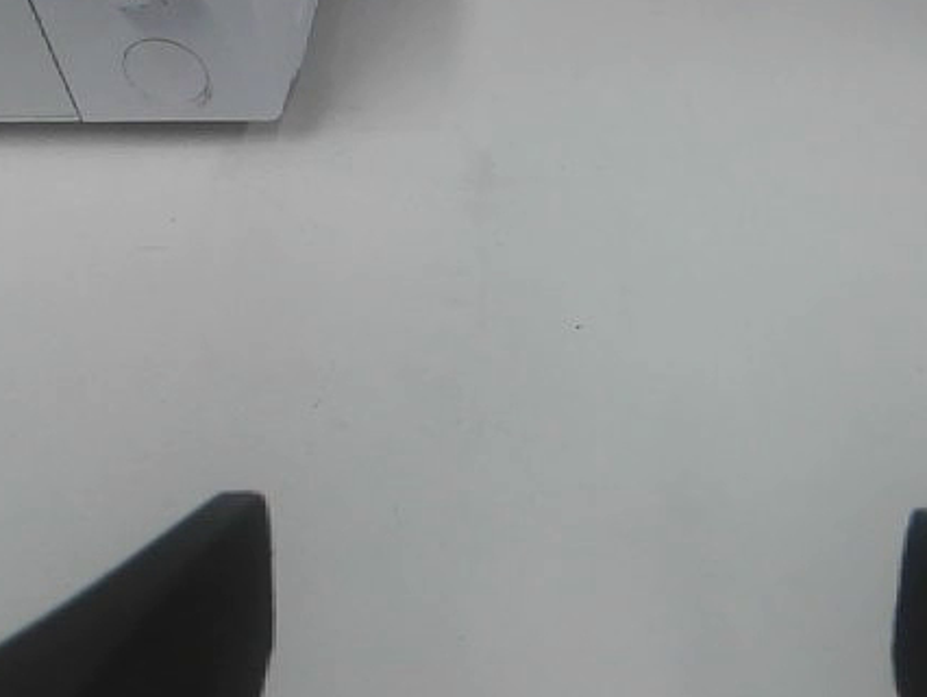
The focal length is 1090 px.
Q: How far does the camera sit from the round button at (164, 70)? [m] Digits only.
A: 0.480
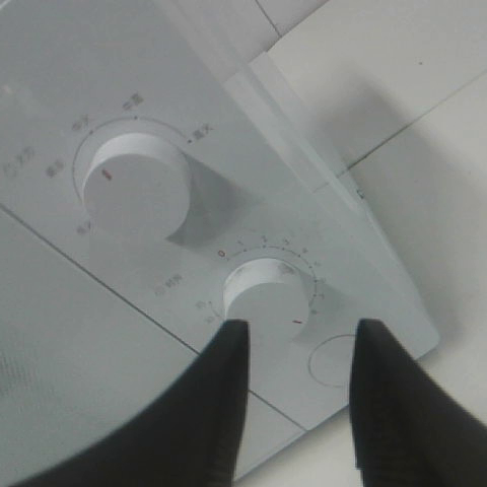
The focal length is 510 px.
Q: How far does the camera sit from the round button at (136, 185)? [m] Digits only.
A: 0.178
